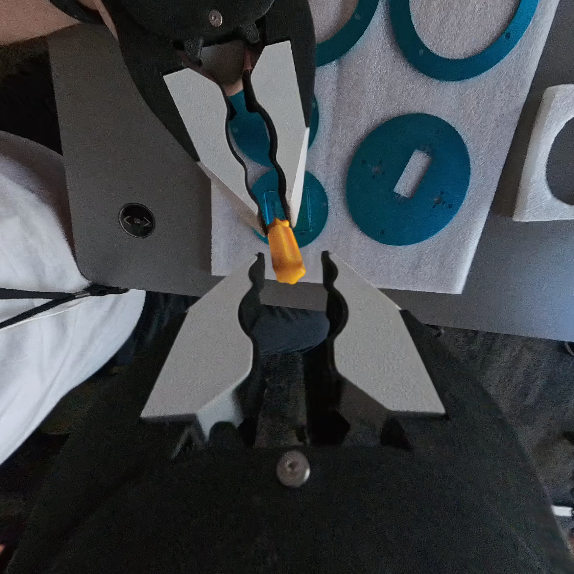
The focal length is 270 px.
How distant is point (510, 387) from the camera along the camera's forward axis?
4.032 ft

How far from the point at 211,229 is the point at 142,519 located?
0.256 meters

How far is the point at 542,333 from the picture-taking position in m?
0.324

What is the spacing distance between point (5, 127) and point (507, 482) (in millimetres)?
565

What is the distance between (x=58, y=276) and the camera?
28.0cm

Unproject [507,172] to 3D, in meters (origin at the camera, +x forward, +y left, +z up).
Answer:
(0.255, -0.218, 0.114)

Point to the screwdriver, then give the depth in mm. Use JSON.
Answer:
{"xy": [285, 257], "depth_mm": 142}

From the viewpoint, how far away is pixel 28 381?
24.9cm

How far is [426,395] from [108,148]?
31.3 centimetres

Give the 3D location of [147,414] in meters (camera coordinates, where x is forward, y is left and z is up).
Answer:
(0.066, 0.032, -0.029)

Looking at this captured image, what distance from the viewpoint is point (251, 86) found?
140 mm

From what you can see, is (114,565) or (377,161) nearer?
(114,565)

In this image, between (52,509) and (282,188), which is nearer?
(52,509)

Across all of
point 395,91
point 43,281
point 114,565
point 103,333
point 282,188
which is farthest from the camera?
point 103,333

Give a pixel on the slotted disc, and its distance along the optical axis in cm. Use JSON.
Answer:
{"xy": [369, 200], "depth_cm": 26.3}

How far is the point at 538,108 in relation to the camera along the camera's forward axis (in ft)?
0.764

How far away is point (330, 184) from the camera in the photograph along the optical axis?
0.260 m

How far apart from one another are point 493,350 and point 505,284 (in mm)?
1110

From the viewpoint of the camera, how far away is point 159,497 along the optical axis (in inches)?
1.92
